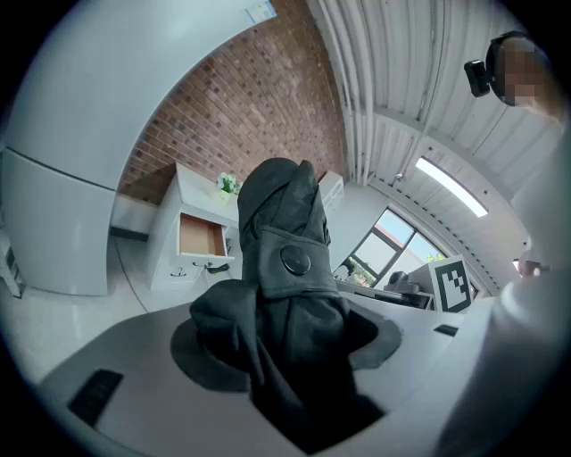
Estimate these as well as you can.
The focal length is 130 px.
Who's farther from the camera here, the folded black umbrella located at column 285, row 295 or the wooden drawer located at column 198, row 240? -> The wooden drawer.
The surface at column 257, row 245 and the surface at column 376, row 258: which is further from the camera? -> The surface at column 376, row 258.
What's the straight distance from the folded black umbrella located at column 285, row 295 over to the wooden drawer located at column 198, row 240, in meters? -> 0.84 metres.
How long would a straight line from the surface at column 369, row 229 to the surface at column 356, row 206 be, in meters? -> 0.64 metres.
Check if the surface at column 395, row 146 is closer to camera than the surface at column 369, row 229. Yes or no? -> Yes.
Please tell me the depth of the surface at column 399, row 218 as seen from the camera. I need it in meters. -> 2.79 metres.
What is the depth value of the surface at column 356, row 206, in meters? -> 3.04 metres.
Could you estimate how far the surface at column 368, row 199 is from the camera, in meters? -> 2.97 metres.
